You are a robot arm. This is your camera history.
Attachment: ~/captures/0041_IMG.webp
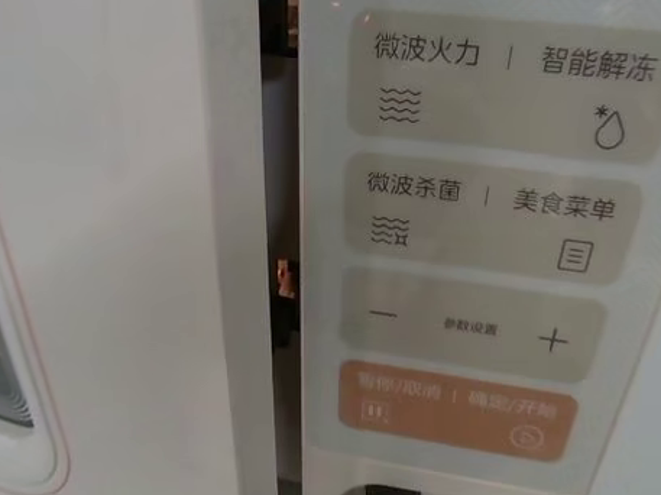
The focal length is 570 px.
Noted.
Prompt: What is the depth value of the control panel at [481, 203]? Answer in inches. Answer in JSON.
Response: {"answer_in": 4.5}

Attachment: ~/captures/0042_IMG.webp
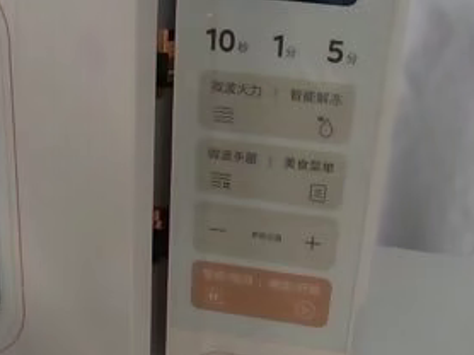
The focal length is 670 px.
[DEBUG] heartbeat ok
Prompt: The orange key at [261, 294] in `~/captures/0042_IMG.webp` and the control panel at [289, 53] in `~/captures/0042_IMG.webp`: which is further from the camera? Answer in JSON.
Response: {"answer": "orange key"}

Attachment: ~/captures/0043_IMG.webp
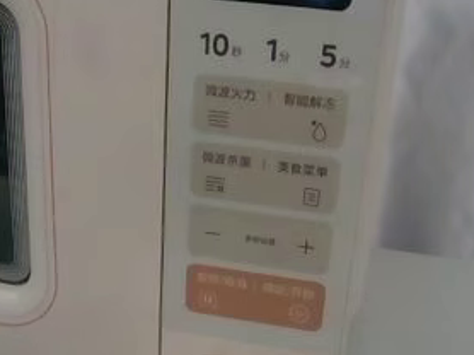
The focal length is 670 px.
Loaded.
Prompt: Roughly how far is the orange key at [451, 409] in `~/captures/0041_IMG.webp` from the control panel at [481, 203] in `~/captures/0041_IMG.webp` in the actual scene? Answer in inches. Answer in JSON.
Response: {"answer_in": 2.2}

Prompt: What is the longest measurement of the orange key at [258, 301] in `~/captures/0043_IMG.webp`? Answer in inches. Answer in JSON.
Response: {"answer_in": 2.3}

